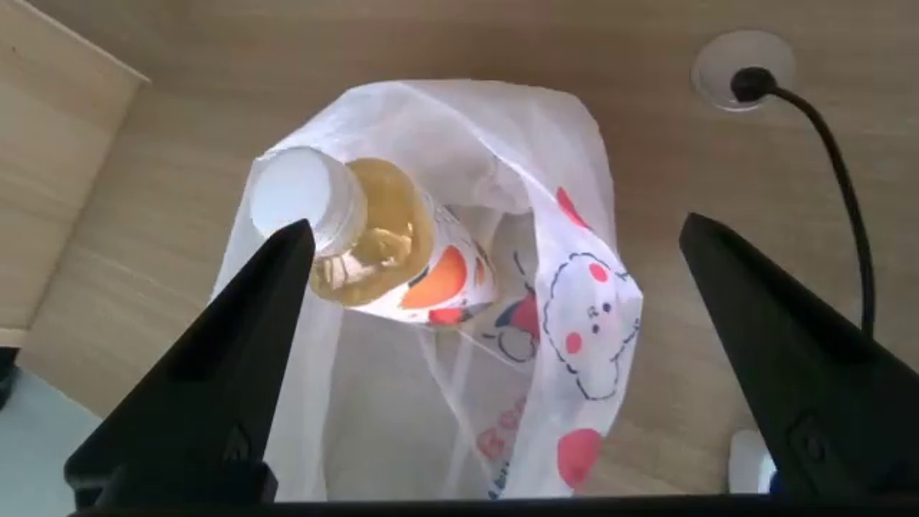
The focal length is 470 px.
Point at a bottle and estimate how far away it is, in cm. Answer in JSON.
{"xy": [399, 263], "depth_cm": 20.4}
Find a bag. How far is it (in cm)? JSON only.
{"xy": [464, 411], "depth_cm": 30.3}
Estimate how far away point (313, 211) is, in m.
0.165
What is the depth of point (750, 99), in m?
0.305
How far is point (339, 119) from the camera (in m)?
0.253
